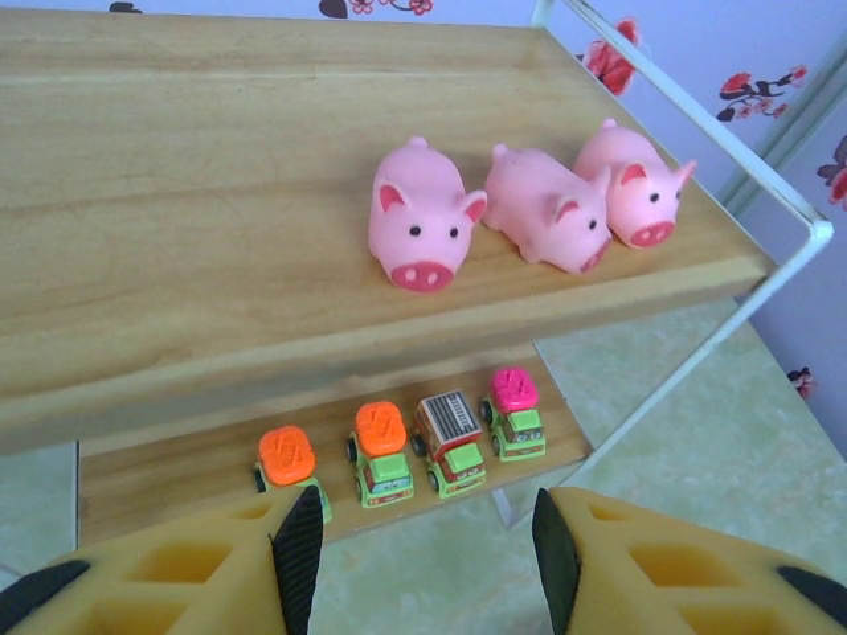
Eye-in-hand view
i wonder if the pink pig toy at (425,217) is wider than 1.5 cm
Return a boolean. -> True
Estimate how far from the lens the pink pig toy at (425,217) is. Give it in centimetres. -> ~14.3 cm.
